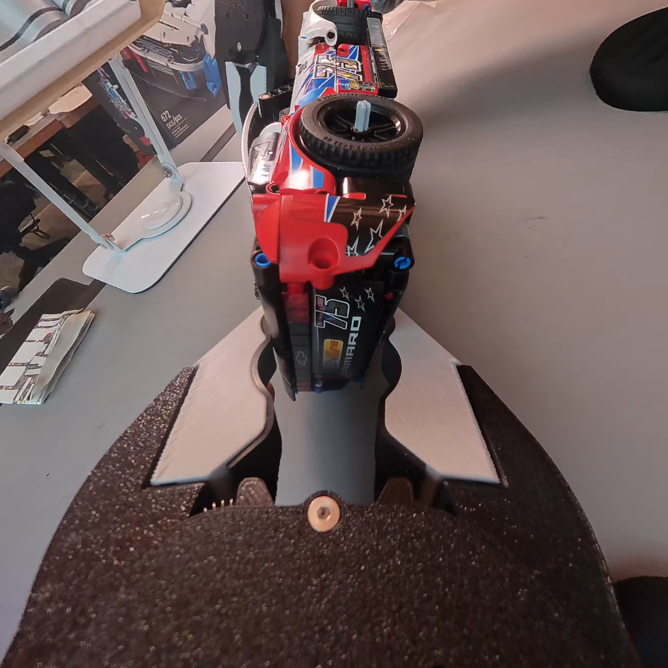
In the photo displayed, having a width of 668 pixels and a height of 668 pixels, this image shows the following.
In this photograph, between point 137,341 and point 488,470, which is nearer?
point 488,470

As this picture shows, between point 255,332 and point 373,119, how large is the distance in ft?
0.284

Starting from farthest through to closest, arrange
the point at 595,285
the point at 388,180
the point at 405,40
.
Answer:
the point at 405,40, the point at 595,285, the point at 388,180

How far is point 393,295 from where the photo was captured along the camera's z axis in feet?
0.317

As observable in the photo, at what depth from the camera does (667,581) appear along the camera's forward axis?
0.340 ft

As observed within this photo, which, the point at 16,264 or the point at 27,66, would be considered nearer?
the point at 27,66

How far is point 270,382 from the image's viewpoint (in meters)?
0.204

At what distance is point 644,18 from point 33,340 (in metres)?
0.666

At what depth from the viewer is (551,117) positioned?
0.247 metres

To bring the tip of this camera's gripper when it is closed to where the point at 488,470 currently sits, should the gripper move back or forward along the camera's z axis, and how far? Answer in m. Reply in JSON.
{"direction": "back", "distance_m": 0.089}

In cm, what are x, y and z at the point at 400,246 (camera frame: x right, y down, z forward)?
(2.0, -2.6, 8.4)

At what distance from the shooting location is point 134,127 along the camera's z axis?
0.473m

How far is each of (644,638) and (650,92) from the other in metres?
0.335

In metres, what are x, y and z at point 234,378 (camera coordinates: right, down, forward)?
(-0.031, 0.014, 0.088)

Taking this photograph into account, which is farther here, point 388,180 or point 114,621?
point 388,180

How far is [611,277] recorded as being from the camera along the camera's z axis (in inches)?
6.57

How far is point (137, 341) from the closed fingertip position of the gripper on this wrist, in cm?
22.7

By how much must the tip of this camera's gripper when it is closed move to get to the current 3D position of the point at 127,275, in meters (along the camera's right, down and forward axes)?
(-0.244, -0.055, 0.179)

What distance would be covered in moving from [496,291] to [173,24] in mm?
618

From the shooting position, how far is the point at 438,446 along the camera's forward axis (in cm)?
6.8

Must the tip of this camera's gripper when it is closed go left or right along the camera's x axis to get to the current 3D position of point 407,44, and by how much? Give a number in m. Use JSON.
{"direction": "right", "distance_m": 0.107}

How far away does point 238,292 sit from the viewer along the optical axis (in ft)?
0.861

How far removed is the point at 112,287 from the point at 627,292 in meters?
0.467

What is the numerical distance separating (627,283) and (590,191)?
8.2 centimetres

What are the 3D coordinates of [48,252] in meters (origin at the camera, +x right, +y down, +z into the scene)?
(-1.844, -0.525, 1.812)

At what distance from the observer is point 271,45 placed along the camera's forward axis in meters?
0.251

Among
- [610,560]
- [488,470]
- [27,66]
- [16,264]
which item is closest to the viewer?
[488,470]
